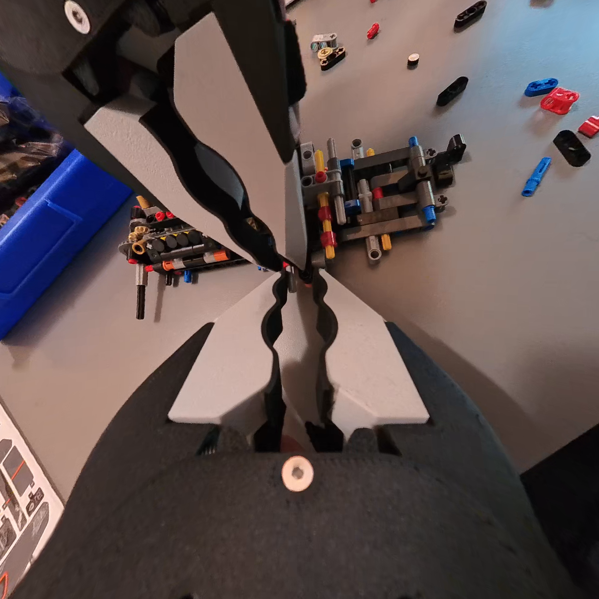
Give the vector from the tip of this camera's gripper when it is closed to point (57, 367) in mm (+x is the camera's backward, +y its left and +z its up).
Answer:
(-40, 185, -67)

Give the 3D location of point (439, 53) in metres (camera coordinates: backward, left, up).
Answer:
(-0.186, -0.103, 0.182)

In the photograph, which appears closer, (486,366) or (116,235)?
(486,366)

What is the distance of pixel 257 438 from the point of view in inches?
5.58

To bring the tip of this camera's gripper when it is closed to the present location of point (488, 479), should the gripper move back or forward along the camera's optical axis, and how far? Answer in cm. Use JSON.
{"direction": "back", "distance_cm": 10.0}

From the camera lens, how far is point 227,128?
0.083 m

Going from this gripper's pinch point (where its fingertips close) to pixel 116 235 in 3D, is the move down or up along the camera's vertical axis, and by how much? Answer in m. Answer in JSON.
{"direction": "up", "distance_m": 0.040}

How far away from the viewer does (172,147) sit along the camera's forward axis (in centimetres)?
9.5

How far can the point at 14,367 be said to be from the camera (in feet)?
0.665

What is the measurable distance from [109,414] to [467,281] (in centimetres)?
24.0

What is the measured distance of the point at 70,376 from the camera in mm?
187

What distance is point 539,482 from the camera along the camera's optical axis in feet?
0.359

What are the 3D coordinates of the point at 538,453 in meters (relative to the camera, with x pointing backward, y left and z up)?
(-0.112, -0.107, -0.069)

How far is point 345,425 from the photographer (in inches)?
2.78

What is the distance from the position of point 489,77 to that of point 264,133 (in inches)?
7.48

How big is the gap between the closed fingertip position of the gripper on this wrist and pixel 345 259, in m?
0.032

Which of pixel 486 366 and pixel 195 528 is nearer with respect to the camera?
pixel 195 528

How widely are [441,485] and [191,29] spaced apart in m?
0.120

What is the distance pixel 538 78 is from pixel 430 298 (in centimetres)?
16.3

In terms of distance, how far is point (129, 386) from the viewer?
172mm

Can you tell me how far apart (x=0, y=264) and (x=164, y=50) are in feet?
0.638

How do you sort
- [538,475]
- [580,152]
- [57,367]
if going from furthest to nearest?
[57,367]
[580,152]
[538,475]

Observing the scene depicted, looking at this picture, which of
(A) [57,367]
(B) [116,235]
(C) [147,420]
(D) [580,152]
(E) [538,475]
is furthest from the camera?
(B) [116,235]

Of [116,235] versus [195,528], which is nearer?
[195,528]

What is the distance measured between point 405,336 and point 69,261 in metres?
0.273

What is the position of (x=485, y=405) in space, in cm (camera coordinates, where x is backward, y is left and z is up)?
(-12.1, -9.0, -5.1)

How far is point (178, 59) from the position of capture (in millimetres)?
71
